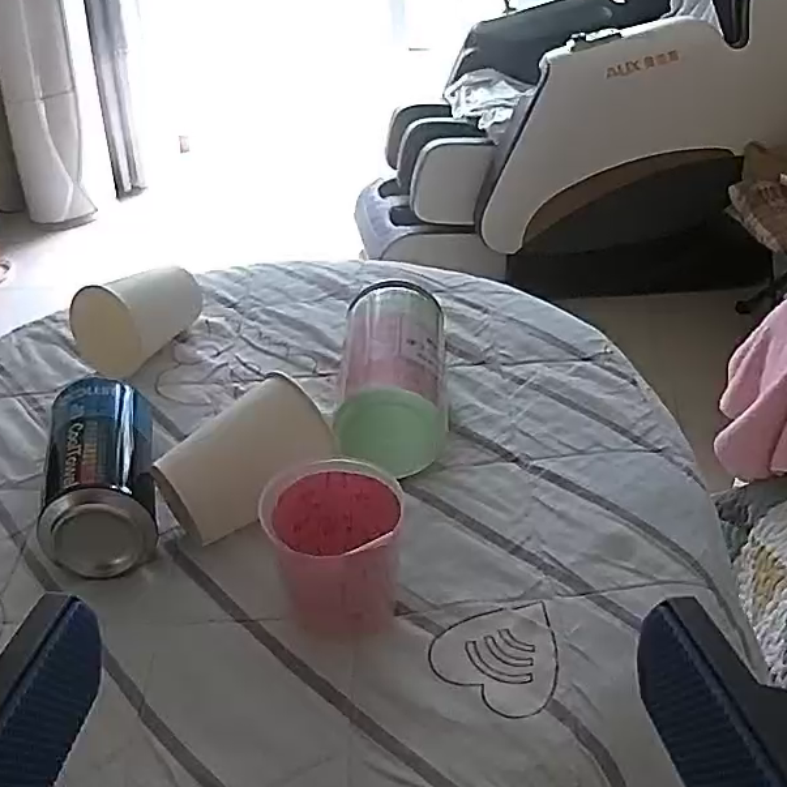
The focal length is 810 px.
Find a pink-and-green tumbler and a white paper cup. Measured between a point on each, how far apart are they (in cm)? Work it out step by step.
Pink-and-green tumbler: pixel (394, 377), depth ≈ 44.9 cm
White paper cup: pixel (244, 460), depth ≈ 41.9 cm
Gap across the image ≈ 9.1 cm
Depth gap = 44.9 - 41.9 = 3.0 cm
Total distance = sqrt(gap across the image^2 + depth gap^2) = sqrt(9.1^2 + 3.0^2) = 9.6 cm
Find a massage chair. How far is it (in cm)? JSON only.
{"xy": [629, 116], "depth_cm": 175.4}
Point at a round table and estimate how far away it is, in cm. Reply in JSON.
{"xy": [329, 782], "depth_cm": 30.9}
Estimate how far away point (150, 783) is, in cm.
30.9
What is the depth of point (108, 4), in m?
2.614
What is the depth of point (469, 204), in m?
1.960
